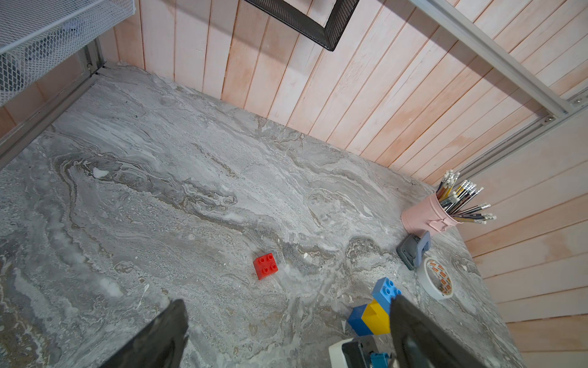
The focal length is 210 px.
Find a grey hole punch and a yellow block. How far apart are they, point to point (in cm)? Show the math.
Grey hole punch: pixel (411, 251), depth ≈ 52.5 cm
Yellow block: pixel (376, 318), depth ≈ 32.3 cm
Offset in the image plane ≈ 18.0 cm
Depth offset = 52.5 - 32.3 = 20.2 cm
Straight-line distance = √(offset in the image plane² + depth offset²) = √(18.0² + 20.2²) = 27.1 cm
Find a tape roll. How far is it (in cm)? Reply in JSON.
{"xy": [438, 288], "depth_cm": 51.4}
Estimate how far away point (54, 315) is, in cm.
23.7
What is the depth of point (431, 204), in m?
0.53
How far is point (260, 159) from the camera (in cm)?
50.4
